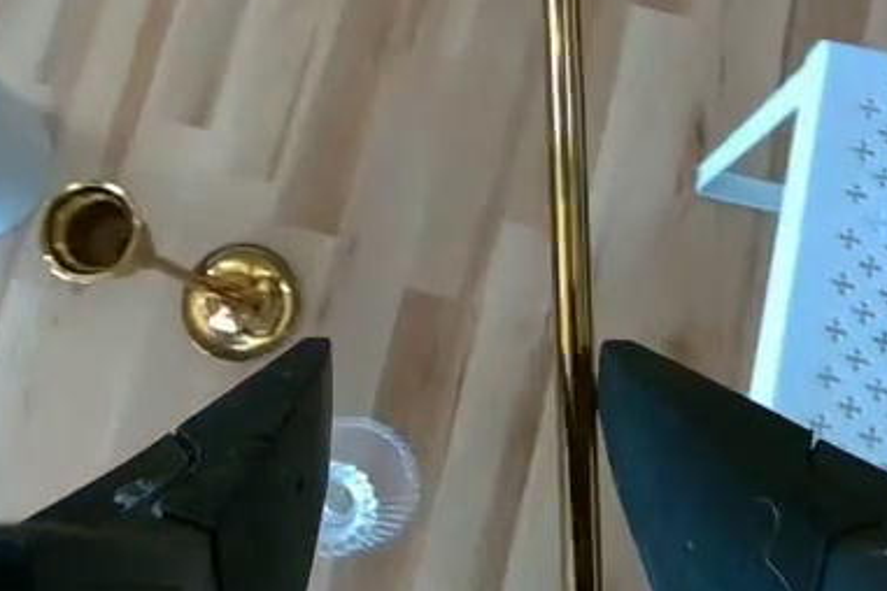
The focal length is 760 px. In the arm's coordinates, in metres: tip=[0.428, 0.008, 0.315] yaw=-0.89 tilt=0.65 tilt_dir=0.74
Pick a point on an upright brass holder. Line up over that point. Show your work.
Upright brass holder: pixel (564, 182)
Going straight down, the gripper lands at: (446, 464)
Offset right in the image: about 0.015 m
Offset up in the image: about 0.030 m
Image right, in the arm's axes = (cos(yaw), sin(yaw)) = (cos(-0.89), sin(-0.89)) = (0.629, -0.777)
Image up, in the arm's axes = (-sin(yaw), cos(yaw)) = (0.777, 0.629)
Move = offset right * image right + offset up * image up = 0.015 * (0.629, -0.777) + 0.030 * (0.777, 0.629) = (0.033, 0.007) m
New position = tip + move = (0.428, 0.008) + (0.033, 0.007) = (0.461, 0.015) m
Length of the move = sqrt(0.033^2 + 0.007^2) = 0.034 m
Already lined up (within 0.02 m)? 0.034 >= 0.02, so no
